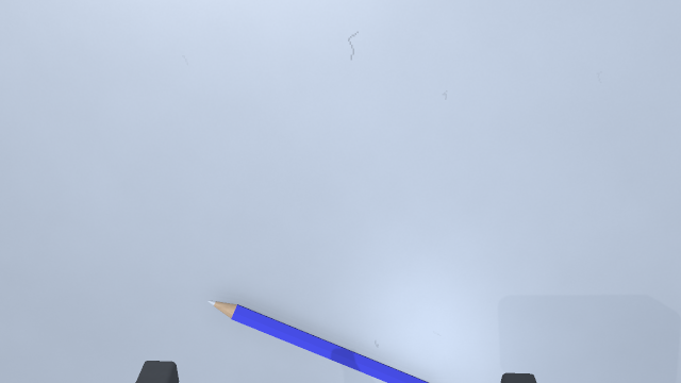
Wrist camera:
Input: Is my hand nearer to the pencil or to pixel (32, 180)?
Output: Nearer: the pencil
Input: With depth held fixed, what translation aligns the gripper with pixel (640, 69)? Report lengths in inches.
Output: About 4.0 in to the right and 1.6 in up.
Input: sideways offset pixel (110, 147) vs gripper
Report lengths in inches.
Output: From here, 3.6 in to the left.
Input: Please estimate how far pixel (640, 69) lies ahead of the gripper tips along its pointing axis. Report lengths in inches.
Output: About 4.0 in.
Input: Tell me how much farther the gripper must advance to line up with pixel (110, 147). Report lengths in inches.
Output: Approx. 4.1 in.
